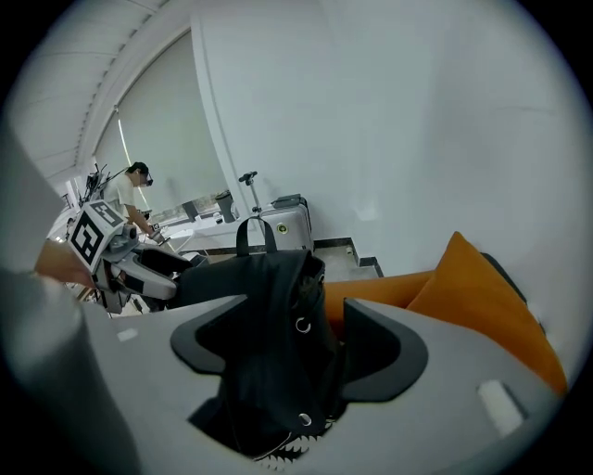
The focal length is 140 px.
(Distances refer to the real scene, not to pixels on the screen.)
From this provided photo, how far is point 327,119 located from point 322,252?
1117 mm

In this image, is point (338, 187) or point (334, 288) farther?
point (338, 187)

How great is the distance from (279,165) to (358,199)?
691 millimetres

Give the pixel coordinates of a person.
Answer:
[125, 190]

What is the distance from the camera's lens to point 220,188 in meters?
1.318

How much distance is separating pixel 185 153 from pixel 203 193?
19.07 inches

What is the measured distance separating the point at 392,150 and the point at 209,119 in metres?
1.331

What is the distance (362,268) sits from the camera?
1089 millimetres

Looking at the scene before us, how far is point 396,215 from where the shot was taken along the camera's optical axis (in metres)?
0.659

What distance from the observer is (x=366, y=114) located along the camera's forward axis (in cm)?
65.6

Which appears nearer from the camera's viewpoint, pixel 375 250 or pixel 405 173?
pixel 405 173

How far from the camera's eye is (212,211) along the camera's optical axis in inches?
65.88

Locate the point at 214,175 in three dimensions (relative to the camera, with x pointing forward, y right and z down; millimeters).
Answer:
(1250, -835, -596)

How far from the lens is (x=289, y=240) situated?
3.262 feet

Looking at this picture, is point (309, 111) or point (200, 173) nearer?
point (309, 111)

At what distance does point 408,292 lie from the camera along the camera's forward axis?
297 mm

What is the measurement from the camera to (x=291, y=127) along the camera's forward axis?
860 mm

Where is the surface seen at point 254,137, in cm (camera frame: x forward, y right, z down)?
(92.4, -32.2, -73.7)

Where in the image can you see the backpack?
(269, 306)
